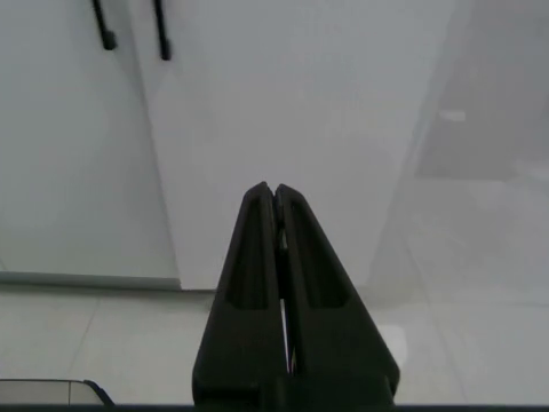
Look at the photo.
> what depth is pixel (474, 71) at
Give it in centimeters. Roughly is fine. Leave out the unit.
108
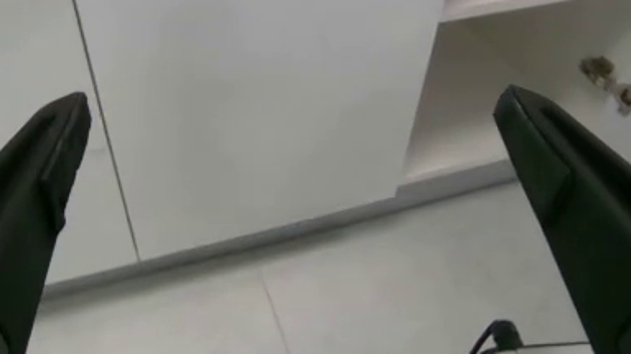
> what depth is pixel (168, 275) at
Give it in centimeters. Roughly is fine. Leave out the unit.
80
